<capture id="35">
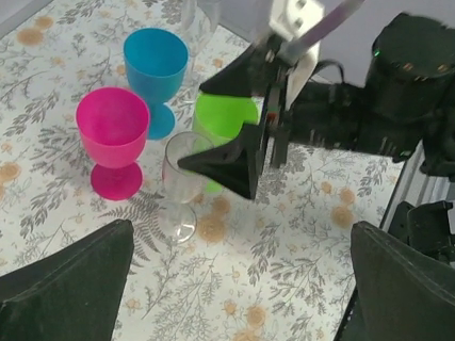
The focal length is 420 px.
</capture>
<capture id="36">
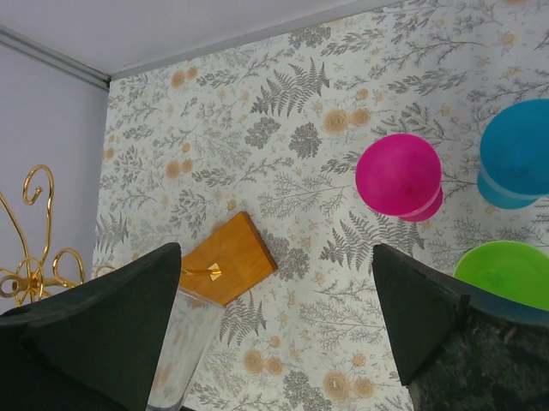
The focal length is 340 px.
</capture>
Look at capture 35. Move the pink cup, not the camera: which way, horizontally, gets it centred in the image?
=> Right
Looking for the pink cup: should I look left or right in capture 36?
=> Right
